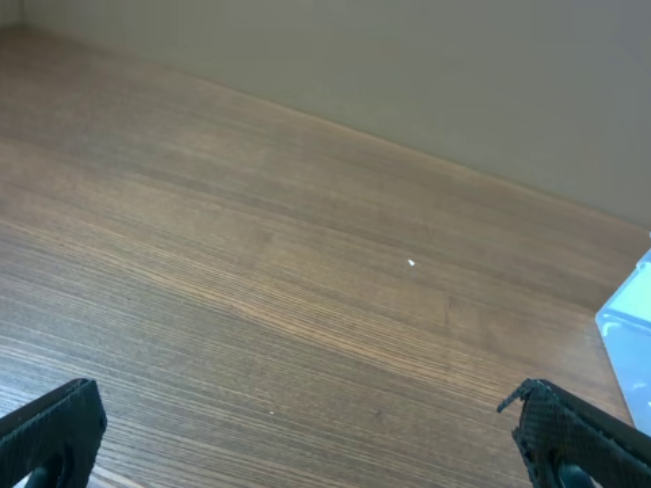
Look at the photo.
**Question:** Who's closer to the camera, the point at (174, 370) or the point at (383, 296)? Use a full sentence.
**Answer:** Of the point at (174, 370) and the point at (383, 296), the shallower in depth is the point at (174, 370).

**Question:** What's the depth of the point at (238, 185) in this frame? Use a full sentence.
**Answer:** The range from the camera to the point at (238, 185) is 436 millimeters.

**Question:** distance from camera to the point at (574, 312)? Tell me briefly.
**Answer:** The depth at the point at (574, 312) is 418 millimeters.

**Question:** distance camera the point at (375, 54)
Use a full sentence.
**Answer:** Relative to the camera, the point at (375, 54) sits at a depth of 563 millimeters.

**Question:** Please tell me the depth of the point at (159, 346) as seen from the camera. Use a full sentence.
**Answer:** The z-distance from the camera to the point at (159, 346) is 275 millimeters.

